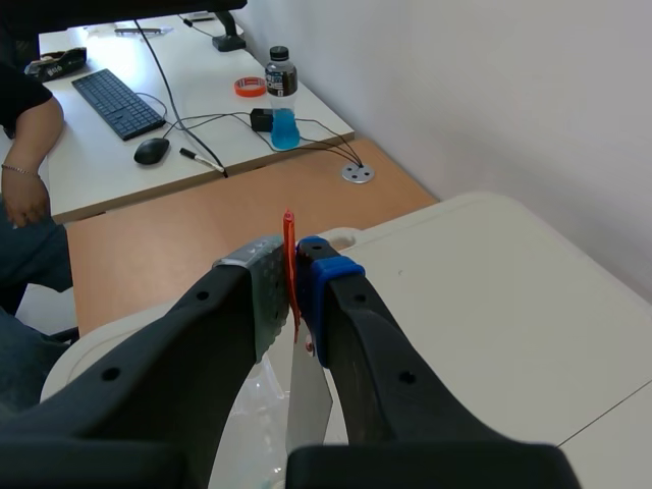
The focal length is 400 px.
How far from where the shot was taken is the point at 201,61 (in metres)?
1.297

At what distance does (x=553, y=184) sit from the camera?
1.995 feet

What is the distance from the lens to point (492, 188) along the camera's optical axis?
720 mm

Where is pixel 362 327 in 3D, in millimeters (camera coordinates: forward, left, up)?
(78, -6, -17)

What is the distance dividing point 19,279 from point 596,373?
3.937 feet

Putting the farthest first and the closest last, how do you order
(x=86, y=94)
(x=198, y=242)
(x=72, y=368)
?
(x=86, y=94) > (x=198, y=242) > (x=72, y=368)

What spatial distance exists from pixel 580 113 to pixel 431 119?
30.2cm

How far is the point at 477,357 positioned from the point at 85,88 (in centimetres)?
125.2

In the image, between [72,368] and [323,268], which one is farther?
[72,368]

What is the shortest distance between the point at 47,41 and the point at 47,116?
65.2 centimetres

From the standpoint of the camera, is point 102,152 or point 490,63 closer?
point 490,63

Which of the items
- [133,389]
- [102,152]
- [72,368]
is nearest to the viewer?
[133,389]

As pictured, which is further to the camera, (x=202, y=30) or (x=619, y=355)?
(x=202, y=30)

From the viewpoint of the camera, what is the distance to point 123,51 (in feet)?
4.370

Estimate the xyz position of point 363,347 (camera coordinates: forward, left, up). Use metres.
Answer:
(0.073, -0.006, -0.019)

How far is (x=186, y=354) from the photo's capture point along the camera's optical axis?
76 mm

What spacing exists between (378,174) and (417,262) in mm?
510

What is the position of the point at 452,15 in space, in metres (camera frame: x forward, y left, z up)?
(0.654, -0.200, 0.375)

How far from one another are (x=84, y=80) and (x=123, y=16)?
23.3 cm

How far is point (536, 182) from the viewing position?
63.3cm

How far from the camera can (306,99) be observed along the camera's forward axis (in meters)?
1.125

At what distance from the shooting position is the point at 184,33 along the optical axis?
1.470 meters

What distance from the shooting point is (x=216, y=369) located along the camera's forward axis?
87 mm
